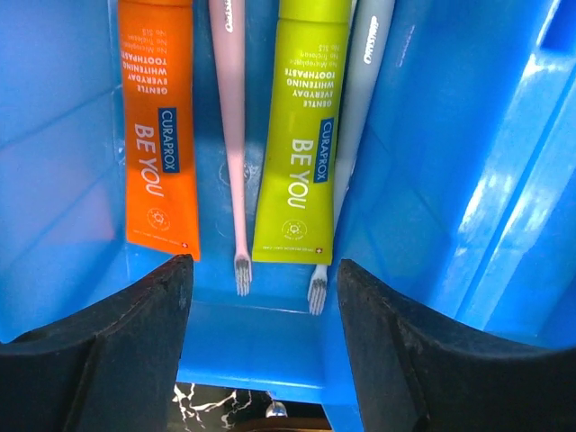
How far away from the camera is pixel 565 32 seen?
0.080 meters

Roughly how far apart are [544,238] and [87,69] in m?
0.256

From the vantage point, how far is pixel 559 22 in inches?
3.11

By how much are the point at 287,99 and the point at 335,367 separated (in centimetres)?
14.0

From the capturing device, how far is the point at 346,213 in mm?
214

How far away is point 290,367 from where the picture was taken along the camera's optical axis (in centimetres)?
22.2

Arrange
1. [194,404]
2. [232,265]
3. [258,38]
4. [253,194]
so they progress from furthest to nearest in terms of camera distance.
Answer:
[194,404] → [232,265] → [253,194] → [258,38]

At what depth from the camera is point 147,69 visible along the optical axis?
15.5 cm

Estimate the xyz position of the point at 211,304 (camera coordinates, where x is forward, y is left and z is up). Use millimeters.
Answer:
(251, 50, -58)

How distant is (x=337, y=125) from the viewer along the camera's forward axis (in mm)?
181

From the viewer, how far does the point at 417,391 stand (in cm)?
7.1

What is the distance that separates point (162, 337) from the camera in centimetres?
10.7

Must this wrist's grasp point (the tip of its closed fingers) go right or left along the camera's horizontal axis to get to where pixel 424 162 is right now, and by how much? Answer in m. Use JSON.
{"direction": "right", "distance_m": 0.053}

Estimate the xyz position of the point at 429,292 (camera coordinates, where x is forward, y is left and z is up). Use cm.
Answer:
(11.4, -4.1, -2.2)

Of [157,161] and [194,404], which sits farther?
[194,404]

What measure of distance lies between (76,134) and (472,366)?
158mm

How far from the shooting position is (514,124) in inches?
3.47

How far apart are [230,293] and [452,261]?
0.169 m

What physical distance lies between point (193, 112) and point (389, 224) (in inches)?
3.98

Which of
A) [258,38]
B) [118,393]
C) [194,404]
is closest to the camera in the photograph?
[118,393]

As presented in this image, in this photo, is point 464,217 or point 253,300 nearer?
point 464,217

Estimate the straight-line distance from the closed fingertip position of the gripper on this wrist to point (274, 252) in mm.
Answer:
71

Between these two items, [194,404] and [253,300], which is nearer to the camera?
[253,300]

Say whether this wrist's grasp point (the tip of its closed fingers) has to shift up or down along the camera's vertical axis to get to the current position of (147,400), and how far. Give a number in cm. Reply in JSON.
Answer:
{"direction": "down", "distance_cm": 2.7}

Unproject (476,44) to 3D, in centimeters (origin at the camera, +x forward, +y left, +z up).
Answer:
(10.4, -4.9, 4.5)

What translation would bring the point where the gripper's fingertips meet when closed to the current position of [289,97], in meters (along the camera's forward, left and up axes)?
(0.016, -0.010, 0.069)

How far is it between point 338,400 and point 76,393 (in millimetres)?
171
